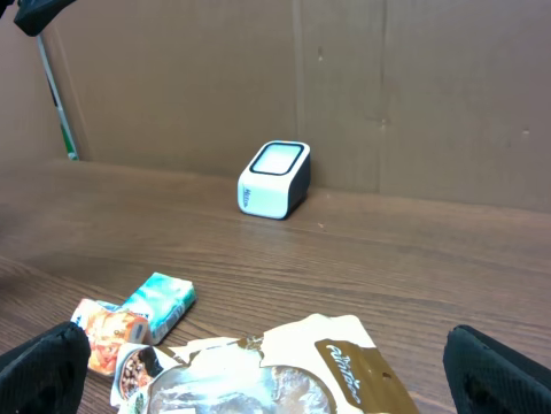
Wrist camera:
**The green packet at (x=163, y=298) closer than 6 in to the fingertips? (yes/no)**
no

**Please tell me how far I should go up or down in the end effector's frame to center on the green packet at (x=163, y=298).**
down 6.7 in

